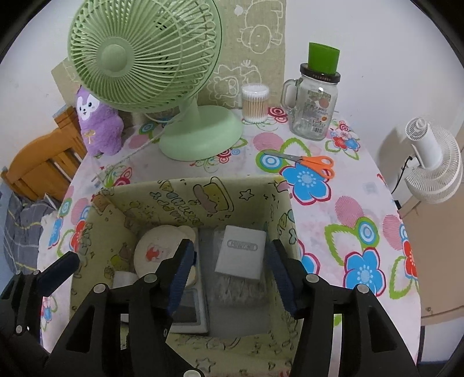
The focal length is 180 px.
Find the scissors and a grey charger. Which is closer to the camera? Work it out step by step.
Scissors: pixel (307, 162), depth ≈ 28.2 cm
Grey charger: pixel (241, 252), depth ≈ 15.0 cm
Depths: 15.0 < 28.2
Closer to the camera: grey charger
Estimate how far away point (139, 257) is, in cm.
17.5
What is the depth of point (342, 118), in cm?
35.9
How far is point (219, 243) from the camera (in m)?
0.204
